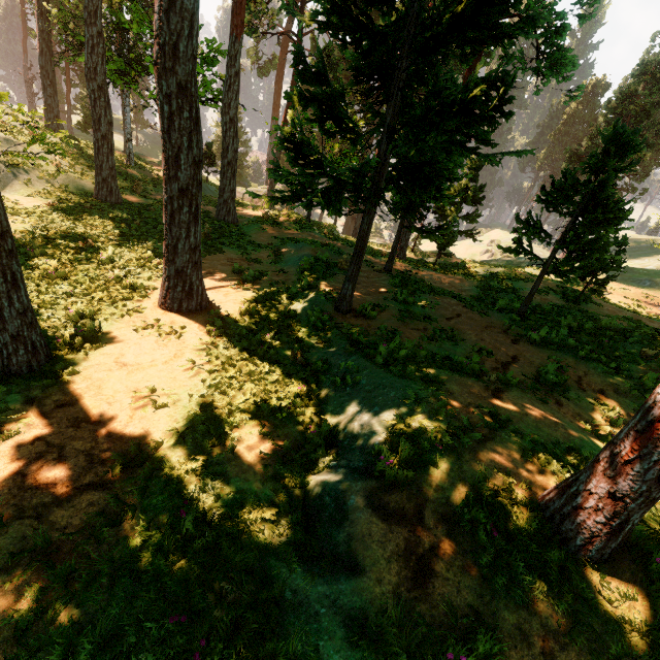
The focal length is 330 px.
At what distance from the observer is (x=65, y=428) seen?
18.2ft

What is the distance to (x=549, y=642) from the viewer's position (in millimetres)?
3492

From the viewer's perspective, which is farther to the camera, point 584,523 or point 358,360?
point 358,360

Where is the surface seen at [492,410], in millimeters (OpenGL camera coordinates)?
(3192, -1591, -6484)

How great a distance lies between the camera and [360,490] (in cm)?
480

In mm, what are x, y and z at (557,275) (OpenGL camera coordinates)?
(7843, 1867, -11383)

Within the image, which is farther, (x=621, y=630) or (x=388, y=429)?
(x=388, y=429)

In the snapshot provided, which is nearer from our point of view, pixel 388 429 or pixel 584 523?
pixel 584 523

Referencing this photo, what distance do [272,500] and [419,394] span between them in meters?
3.27

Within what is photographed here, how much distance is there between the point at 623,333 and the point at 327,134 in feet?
37.0

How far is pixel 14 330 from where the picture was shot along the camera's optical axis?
6.14 meters

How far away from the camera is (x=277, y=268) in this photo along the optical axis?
48.3 feet

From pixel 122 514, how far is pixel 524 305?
12.9 metres

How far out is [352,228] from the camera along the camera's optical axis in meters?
55.6

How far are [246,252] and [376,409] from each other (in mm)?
12118

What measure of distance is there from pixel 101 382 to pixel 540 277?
13270 mm

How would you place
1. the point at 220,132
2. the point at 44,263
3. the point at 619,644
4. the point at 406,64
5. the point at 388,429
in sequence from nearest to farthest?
the point at 619,644, the point at 388,429, the point at 406,64, the point at 44,263, the point at 220,132

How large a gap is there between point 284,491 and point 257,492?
1.35ft

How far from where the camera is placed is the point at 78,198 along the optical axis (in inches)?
711

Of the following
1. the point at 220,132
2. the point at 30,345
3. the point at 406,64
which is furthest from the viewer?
the point at 220,132

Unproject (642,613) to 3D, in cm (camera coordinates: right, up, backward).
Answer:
(355, -321, -375)

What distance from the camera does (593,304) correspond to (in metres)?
17.5

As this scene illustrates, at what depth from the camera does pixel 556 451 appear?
5.64m
